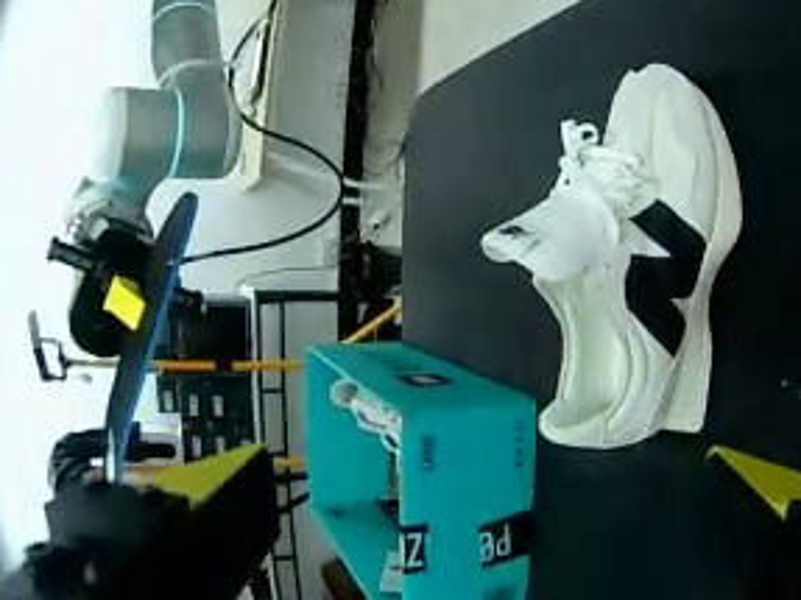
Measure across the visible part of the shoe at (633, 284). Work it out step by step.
Physical span ≈ 24.5 cm
Endpoints: (583, 122), (678, 429)
Span in the image = √((678 − 583)² + (429 − 122)²) = 321 px
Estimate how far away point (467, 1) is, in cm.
243.4
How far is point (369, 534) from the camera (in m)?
0.80
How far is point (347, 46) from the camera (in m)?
3.54
